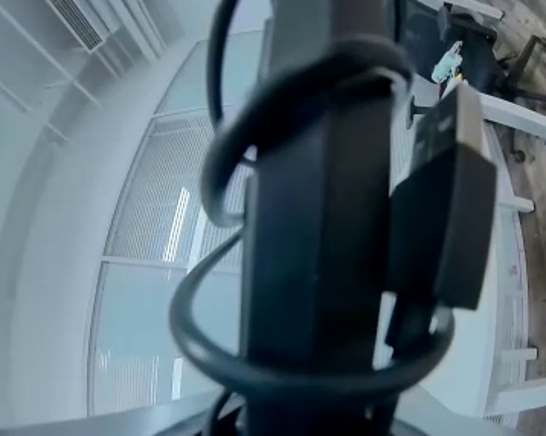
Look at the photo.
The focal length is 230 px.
Check which of point (x=141, y=86) and point (x=141, y=398) is farther from the camera.
(a) point (x=141, y=86)
(b) point (x=141, y=398)
-> a
Please report the distance between the lens and point (x=144, y=73).
(a) 7.29 m
(b) 0.94 m
(c) 1.86 m
(d) 3.68 m
-> c
Find the distance between point (x=154, y=83) and the camera.
(a) 0.60 m
(b) 2.94 m
(c) 1.73 m
(d) 1.02 m
-> c
Point (x=212, y=328) to point (x=231, y=52), how far?
(a) 1.97 m
(b) 3.73 m
-> a
